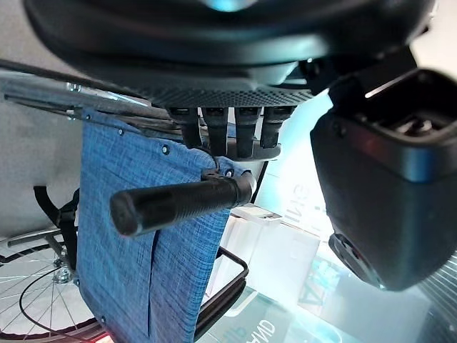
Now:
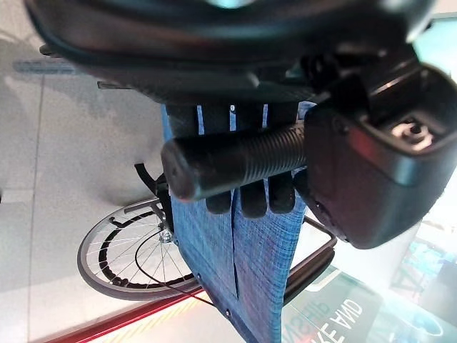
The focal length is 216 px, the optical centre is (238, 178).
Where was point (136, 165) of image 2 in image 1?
[36, 188]
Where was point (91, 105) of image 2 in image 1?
out of view
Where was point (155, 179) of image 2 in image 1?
[59, 206]
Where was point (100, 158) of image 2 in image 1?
out of view
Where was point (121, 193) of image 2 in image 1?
[10, 221]
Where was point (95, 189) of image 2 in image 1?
out of view
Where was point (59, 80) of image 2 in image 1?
out of view
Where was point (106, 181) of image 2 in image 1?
out of view
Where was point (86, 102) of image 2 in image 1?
out of view
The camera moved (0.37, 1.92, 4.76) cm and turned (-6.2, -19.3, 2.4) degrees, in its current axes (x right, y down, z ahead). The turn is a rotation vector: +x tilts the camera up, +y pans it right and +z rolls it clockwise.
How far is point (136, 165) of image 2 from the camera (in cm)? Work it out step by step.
Match in image 1: (36, 188)
Lens distortion: small
With the camera's turn undone = (36, 188) rotated by (6.2, 19.3, -2.4) degrees = (143, 170)
Shift in x = 143 − 136 = 7 px, too small to triangulate
Depth by eye ≈ 83.5 cm
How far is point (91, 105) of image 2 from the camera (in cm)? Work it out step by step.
Match in image 1: out of view, so can't triangulate
Depth by eye ≈ 67.2 cm
